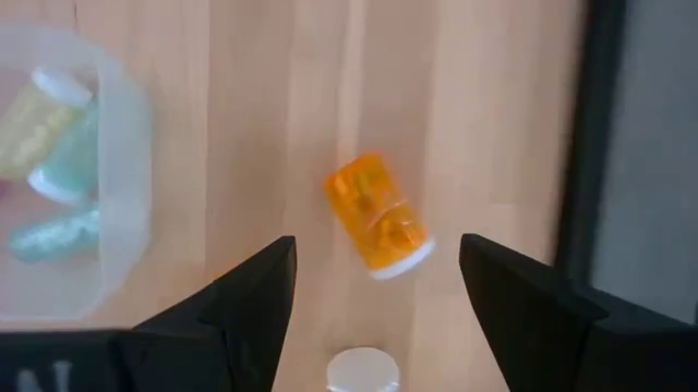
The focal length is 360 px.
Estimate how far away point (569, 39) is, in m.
0.238
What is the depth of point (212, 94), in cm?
21.3
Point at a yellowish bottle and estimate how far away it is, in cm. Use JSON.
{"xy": [51, 101], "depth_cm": 19.6}
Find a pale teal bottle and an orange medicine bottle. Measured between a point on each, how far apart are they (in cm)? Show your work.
Pale teal bottle: pixel (61, 237), depth ≈ 19.5 cm
Orange medicine bottle: pixel (394, 243), depth ≈ 20.6 cm
Difference in the image plane ≈ 18.6 cm
Depth difference = 20.6 − 19.5 = 1.1 cm
Distance = √(difference in the image plane² + depth difference²) = √(18.6² + 1.1²) = 18.6 cm
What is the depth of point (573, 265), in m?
0.251
